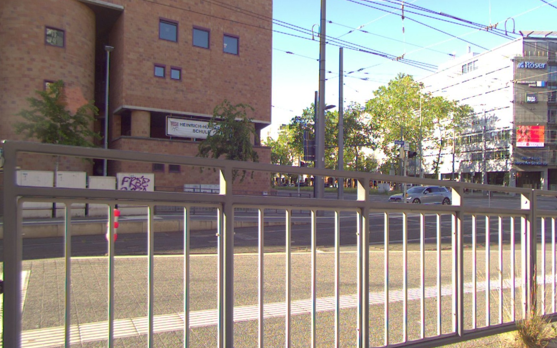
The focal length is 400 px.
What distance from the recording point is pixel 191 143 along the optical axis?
101 feet

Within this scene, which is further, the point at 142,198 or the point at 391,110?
the point at 391,110

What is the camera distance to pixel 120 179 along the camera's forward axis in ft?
43.5

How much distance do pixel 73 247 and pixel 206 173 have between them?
23484 millimetres

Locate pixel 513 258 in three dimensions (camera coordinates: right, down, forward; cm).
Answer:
(364, 126, 614)

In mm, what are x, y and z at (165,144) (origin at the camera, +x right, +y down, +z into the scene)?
(-8339, -2069, 29781)

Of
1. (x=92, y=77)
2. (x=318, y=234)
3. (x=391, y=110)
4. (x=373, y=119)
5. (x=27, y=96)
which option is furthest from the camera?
(x=391, y=110)

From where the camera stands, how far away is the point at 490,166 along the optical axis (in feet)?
228

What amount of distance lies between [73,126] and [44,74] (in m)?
5.95

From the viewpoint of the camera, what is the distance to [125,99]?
1112 inches

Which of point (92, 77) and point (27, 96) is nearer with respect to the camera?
point (27, 96)

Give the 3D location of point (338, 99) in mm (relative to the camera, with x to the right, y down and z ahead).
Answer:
(4564, -5488, 30766)

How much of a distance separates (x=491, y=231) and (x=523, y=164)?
6412 centimetres

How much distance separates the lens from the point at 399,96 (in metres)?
65.1

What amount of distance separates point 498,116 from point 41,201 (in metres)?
72.3

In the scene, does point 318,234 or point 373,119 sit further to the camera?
point 373,119

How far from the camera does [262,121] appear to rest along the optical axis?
3519 centimetres

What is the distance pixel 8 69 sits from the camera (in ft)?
83.0

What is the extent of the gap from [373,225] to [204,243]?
6.02 m

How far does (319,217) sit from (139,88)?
19.5m

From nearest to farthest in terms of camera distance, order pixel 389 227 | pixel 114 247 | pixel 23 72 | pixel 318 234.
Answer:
pixel 114 247, pixel 318 234, pixel 389 227, pixel 23 72

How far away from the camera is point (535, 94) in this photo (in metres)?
64.4

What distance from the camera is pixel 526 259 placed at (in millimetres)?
5944
